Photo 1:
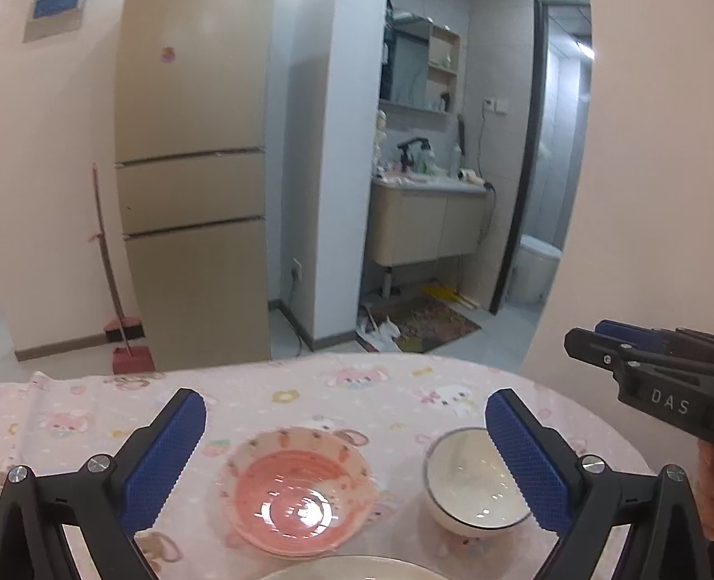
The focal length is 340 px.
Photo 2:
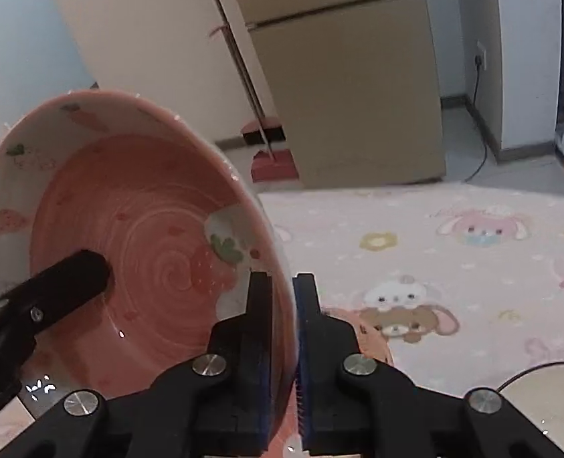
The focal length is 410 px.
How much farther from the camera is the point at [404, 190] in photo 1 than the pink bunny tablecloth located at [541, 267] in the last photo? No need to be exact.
122 cm.

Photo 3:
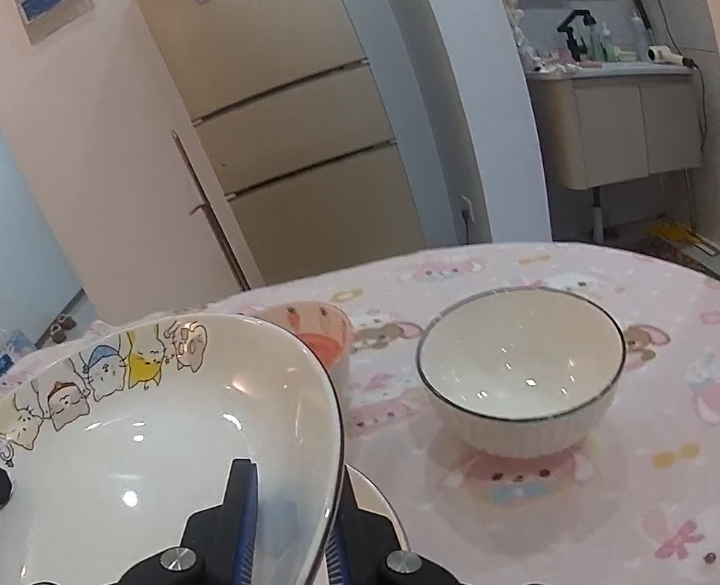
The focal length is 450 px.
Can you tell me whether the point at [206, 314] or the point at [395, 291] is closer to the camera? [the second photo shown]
The point at [206, 314].

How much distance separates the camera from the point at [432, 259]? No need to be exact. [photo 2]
35 cm.

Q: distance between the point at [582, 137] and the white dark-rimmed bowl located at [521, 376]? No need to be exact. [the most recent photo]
140 cm.

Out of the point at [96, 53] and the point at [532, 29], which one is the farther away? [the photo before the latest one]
The point at [96, 53].

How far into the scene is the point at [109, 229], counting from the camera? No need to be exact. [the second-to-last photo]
14 cm.

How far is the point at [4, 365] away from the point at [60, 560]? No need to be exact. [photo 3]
65 cm.

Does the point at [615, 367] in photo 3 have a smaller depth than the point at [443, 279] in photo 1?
Yes.

